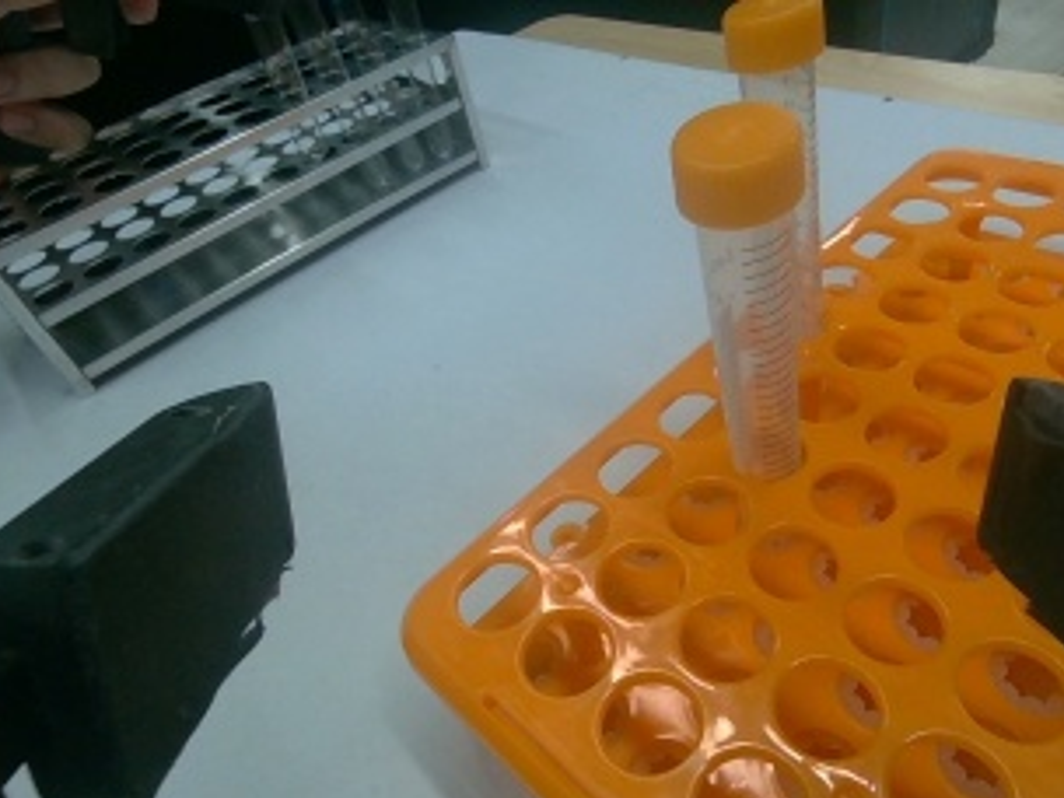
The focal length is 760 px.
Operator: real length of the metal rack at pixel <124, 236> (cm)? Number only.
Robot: 24.2
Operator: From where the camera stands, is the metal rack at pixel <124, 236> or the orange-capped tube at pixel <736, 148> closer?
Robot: orange-capped tube
